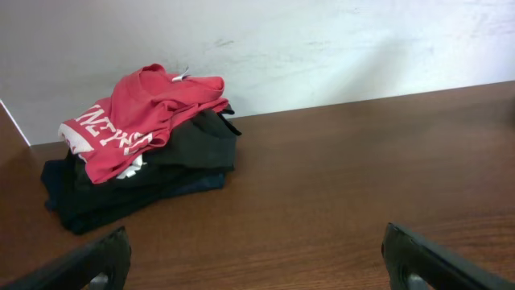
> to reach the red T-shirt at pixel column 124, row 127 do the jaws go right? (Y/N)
N
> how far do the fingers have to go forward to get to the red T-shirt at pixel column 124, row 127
roughly 285 mm
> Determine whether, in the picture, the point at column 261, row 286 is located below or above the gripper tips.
below
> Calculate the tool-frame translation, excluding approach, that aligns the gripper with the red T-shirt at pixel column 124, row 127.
198 mm left; 73 mm down
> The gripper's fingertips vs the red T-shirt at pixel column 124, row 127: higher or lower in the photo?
lower
